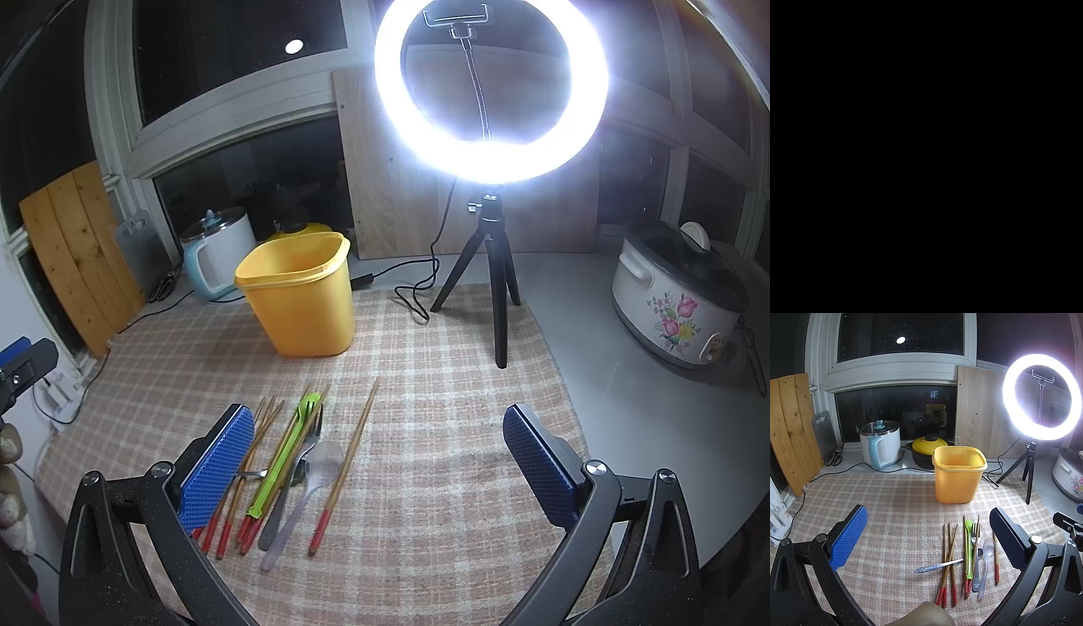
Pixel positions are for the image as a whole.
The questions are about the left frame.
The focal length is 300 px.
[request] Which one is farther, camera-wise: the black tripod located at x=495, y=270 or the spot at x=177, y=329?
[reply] It's the spot at x=177, y=329.
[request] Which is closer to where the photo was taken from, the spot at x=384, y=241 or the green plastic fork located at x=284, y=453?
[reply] It looks like the green plastic fork located at x=284, y=453 is nearer.
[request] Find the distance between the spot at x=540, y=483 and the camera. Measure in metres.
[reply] I'd estimate 0.074 m.
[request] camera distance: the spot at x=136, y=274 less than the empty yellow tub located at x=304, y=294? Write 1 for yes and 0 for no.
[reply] 0
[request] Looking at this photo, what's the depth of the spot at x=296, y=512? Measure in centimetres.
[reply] Around 23.9 cm.
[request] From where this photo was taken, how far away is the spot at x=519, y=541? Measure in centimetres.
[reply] Roughly 18.8 cm.
